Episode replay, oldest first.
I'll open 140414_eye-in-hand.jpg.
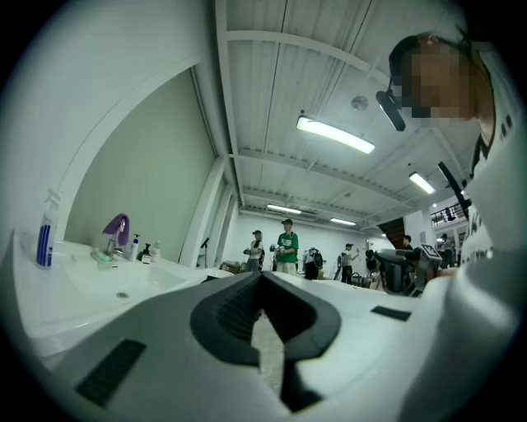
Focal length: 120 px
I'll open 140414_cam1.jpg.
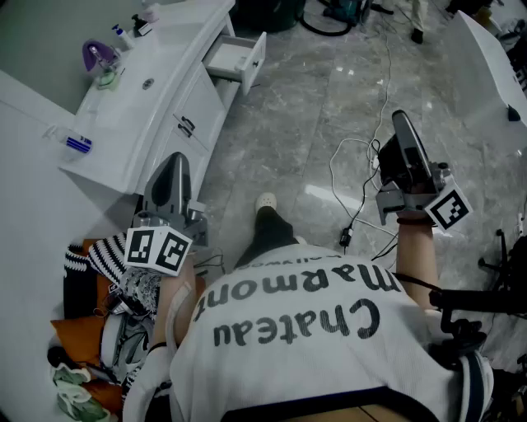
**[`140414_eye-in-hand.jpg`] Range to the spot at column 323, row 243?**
14.2 feet

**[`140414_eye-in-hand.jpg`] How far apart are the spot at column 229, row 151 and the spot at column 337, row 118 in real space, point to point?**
6.5 feet

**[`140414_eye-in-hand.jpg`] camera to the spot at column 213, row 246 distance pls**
8.6 feet

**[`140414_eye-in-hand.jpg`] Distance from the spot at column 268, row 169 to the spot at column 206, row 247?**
7.1 feet

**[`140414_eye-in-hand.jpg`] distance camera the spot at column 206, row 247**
7.5 feet

